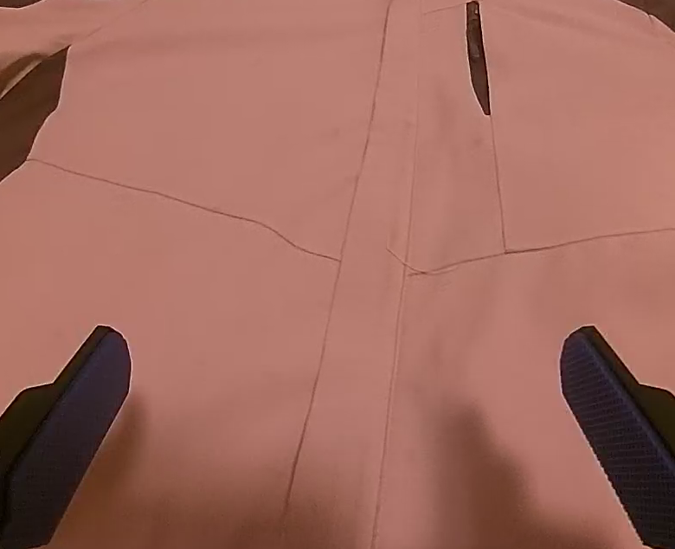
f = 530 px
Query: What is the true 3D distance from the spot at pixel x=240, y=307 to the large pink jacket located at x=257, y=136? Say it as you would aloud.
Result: Eleven centimetres.
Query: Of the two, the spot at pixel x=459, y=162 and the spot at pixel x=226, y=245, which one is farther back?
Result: The spot at pixel x=459, y=162.
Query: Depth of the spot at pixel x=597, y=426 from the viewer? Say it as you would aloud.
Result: Ten centimetres.
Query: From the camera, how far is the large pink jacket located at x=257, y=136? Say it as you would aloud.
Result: Twenty-seven centimetres.
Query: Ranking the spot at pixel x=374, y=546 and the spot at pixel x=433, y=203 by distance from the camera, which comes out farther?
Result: The spot at pixel x=433, y=203.
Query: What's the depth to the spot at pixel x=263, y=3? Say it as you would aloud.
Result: Thirty-five centimetres.
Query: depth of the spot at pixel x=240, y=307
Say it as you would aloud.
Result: Twenty centimetres.
